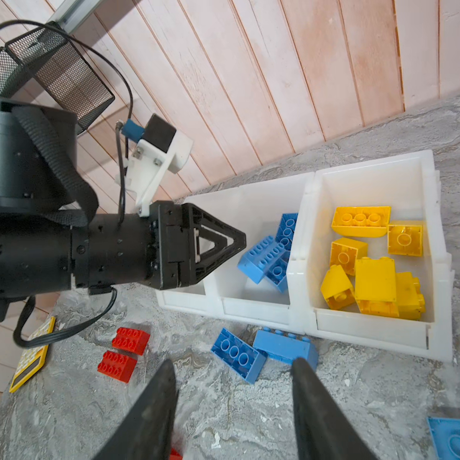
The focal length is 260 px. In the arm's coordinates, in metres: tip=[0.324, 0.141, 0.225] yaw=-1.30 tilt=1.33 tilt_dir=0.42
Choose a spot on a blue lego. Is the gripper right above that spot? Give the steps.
Blue lego: at (241, 357)
Spot straight below the gripper: (359, 452)
Offset right in the picture ≈ -0.098 m
Offset up in the picture ≈ 0.086 m
Picture right, in the arm's axes = (cos(yaw), sin(yaw)) = (cos(-1.30), sin(-1.30)) = (0.267, -0.964)
Picture up, in the arm's axes = (-sin(yaw), cos(yaw)) = (0.964, 0.267)
Move = offset right · picture right + offset up · picture up = -0.098 · (0.267, -0.964) + 0.086 · (0.964, 0.267) = (0.057, 0.117) m
Target = tip + move = (0.324, 0.141) + (0.057, 0.117) = (0.381, 0.258) m
Distance to move = √(0.057² + 0.117²) = 0.130 m
Lined up (within 0.02 m)? 0.130 ≥ 0.02, so no
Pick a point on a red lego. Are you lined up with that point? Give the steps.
Red lego: at (131, 340)
Spot straight below the gripper: (359, 452)
Offset right in the picture ≈ -0.301 m
Offset up in the picture ≈ 0.153 m
Picture right, in the arm's axes = (cos(yaw), sin(yaw)) = (cos(-1.30), sin(-1.30)) = (0.267, -0.964)
Picture up, in the arm's axes = (-sin(yaw), cos(yaw)) = (0.964, 0.267)
Move = offset right · picture right + offset up · picture up = -0.301 · (0.267, -0.964) + 0.153 · (0.964, 0.267) = (0.067, 0.331) m
Target = tip + move = (0.324, 0.141) + (0.067, 0.331) = (0.391, 0.472) m
Distance to move = √(0.067² + 0.331²) = 0.338 m
Lined up (within 0.02 m)? 0.338 ≥ 0.02, so no
